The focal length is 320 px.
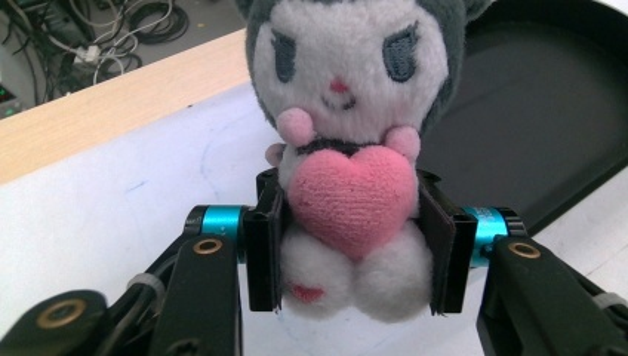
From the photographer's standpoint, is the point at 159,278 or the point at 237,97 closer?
the point at 159,278

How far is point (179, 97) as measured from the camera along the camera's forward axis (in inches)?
10.85

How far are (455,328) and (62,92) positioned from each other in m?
1.310

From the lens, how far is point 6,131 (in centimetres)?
25.8

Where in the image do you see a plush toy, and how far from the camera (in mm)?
(348, 73), 60 mm

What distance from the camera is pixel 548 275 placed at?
6.3 cm

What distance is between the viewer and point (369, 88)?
0.199 ft

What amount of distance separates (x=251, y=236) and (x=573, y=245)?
0.722 ft

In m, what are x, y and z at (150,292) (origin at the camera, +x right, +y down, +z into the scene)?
(-0.033, 0.023, 0.065)

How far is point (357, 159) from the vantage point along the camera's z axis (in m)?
0.061

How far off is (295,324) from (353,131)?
0.145 metres

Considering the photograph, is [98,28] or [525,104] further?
[98,28]

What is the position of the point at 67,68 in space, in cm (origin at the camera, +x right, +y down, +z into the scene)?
(-85.5, -37.8, 110.3)

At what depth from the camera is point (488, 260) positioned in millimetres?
78

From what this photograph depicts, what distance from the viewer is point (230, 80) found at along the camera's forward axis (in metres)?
0.284

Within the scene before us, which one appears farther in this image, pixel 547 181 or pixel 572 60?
pixel 572 60

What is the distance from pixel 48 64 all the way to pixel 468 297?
144.1cm

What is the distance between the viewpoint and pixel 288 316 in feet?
0.588
